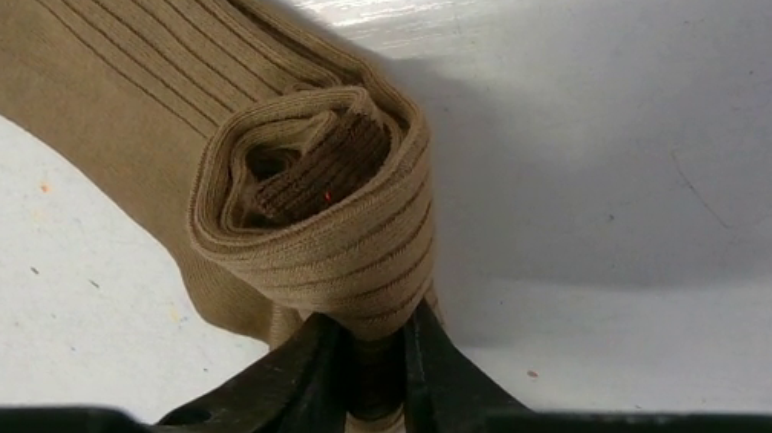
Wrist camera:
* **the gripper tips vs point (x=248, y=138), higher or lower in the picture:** lower
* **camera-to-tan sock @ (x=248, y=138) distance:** 13 centimeters
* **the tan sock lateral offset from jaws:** left: 3 centimeters
